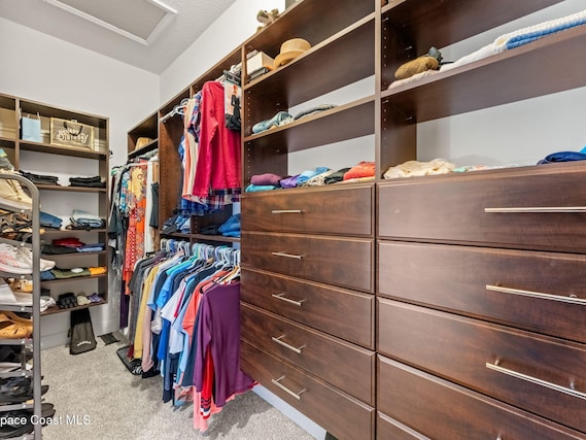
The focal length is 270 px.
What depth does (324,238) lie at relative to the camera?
3.54ft

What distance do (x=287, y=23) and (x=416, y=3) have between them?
0.63 m

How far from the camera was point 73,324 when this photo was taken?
105 inches

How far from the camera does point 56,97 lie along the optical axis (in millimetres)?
2620

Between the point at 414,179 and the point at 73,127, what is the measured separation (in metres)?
3.16

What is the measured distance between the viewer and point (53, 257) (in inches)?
96.4

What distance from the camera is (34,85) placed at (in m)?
2.50

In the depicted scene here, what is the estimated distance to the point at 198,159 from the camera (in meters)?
1.59

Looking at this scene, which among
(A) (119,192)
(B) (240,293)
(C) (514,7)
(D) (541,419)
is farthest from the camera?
(A) (119,192)

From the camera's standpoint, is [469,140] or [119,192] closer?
[469,140]

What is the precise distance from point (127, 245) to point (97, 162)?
44.4 inches

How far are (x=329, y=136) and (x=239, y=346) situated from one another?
49.0 inches

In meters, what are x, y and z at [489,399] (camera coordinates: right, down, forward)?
(0.51, 0.47, 0.73)

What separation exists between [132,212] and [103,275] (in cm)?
81

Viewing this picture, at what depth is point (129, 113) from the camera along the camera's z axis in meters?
3.09

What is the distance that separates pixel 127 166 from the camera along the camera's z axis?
267 cm

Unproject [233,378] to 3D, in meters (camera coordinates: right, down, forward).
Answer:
(-0.34, 0.88, 1.49)

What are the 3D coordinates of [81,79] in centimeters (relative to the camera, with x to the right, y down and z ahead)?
(-223, -148, 276)

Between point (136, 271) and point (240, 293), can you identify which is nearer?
point (240, 293)

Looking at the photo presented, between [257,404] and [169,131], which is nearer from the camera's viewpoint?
[257,404]

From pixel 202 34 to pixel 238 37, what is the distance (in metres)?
0.62

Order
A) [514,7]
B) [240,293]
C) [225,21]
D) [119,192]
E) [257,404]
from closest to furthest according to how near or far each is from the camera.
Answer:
[514,7] → [240,293] → [257,404] → [225,21] → [119,192]

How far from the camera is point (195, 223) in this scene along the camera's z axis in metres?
2.02
